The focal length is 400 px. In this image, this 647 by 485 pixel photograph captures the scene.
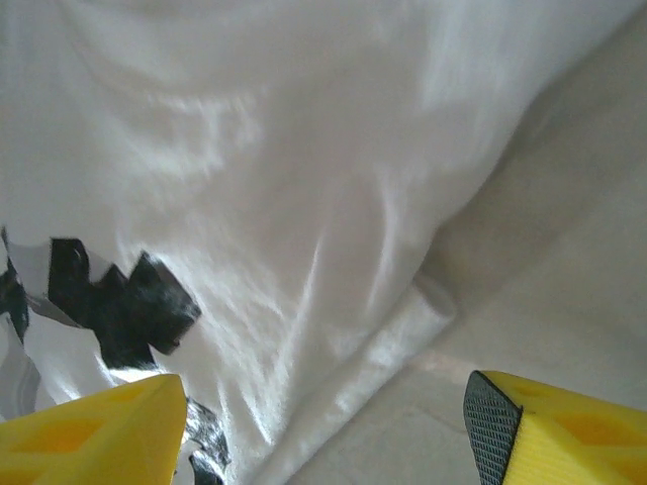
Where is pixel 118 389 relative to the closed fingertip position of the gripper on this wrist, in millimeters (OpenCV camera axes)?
(-44, -4, -9)

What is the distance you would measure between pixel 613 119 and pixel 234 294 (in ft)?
0.425

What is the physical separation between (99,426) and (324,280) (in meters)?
0.080

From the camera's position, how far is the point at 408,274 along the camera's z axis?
0.123 metres

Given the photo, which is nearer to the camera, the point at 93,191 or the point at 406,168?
the point at 406,168

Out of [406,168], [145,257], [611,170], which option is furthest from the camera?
[145,257]

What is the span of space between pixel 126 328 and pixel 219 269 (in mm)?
71

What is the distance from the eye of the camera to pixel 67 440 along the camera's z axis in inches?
2.85

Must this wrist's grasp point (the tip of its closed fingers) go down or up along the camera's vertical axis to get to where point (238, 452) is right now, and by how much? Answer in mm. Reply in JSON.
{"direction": "down", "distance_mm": 57}

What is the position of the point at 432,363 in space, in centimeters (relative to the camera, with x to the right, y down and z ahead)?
(3.6, 3.8, 12.7)

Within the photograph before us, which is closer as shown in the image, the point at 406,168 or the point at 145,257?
the point at 406,168

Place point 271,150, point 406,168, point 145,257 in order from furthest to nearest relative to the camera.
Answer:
point 145,257 > point 271,150 > point 406,168

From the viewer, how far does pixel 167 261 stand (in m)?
0.170

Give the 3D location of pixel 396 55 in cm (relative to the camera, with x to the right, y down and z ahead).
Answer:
(2.2, -5.3, 11.2)

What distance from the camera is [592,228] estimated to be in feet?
0.315

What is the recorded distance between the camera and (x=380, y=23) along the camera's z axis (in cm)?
11.2

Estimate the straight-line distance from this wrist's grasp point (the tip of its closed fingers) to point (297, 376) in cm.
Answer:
5.8

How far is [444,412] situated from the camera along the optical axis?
128 mm

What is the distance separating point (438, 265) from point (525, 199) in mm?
30

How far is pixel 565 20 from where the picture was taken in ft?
0.296

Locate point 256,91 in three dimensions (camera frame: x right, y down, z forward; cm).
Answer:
(-2.2, -5.3, 13.9)

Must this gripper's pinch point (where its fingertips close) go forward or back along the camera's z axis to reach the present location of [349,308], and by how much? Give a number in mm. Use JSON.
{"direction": "forward", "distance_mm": 41}

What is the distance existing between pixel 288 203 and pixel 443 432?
93mm

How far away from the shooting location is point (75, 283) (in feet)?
0.670

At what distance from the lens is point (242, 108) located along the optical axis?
0.142 m

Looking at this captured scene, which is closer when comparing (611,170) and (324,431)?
(611,170)

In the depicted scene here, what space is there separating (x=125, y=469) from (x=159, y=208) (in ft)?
0.392
